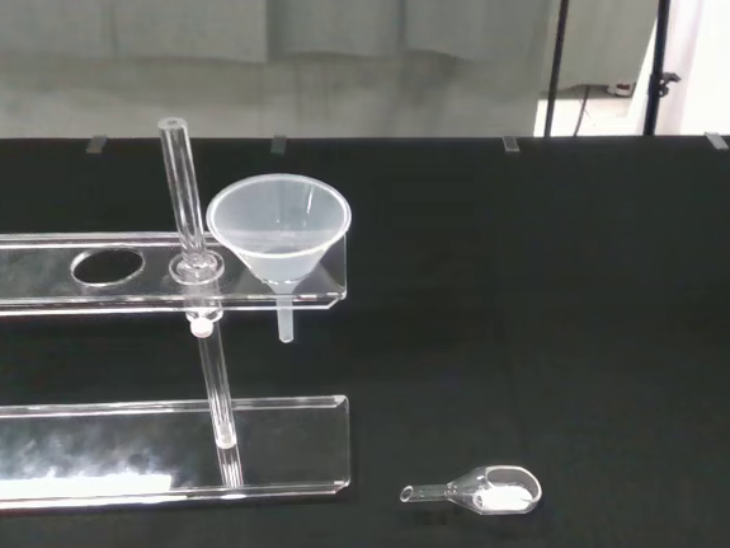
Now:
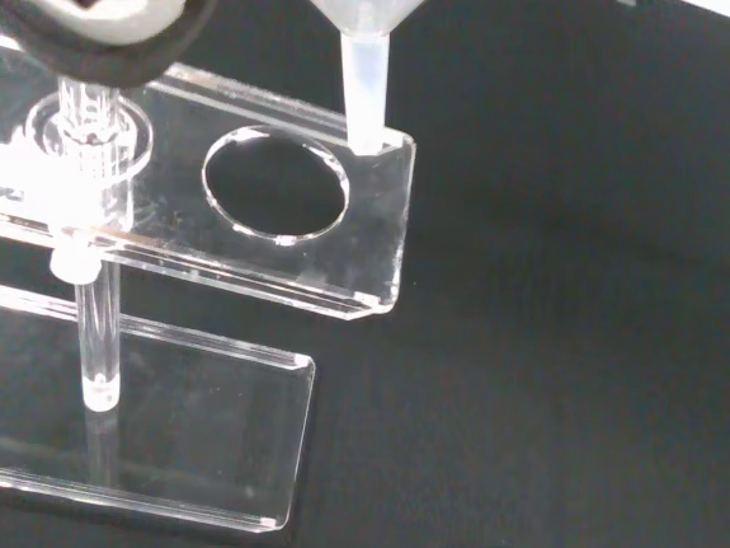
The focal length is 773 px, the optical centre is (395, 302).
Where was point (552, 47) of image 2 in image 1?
[464, 186]
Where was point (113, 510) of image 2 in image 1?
[248, 499]
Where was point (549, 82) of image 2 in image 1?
[465, 207]
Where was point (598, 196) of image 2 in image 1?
[513, 263]
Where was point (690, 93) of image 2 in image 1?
[567, 186]
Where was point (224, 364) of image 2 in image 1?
[293, 412]
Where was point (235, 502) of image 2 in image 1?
[317, 478]
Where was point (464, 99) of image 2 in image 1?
[410, 233]
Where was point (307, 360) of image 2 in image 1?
[342, 397]
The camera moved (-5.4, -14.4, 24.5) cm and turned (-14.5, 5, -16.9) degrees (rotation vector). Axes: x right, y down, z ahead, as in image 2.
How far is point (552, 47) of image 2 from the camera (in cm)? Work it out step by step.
In image 1: (464, 186)
Lens distortion: small
Corrected for the turn = (464, 186) rotated by (14.5, -5, 16.9) degrees = (462, -5)
Shift in x = 462 − 552 = -90 px
Pixels from centre = 462 − 395 = 67 px
Depth = (focal length × move right − pixels from centre × move ahead) / shift = (773 × (-5.4) − 67 × 24.5) / (-90) = (-4174.2 − 1641.5) / (-90) = -5815.7 / (-90) = 64.6 cm
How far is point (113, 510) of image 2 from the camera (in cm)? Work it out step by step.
In image 1: (248, 499)
Lens distortion: small
Corrected for the turn = (248, 499) rotated by (14.5, -5, 16.9) degrees = (159, 243)
Shift in y = 243 − 510 = -267 px
Pixels from centre = 243 − 302 = -59 px
Depth = (focal length × move down − pixels from centre × move ahead) / shift = (773 × (-14.4) − (-59) × 24.5) / (-267) = (-11131.2 − (-1445.5)) / (-267) = -9685.7 / (-267) = 36.3 cm
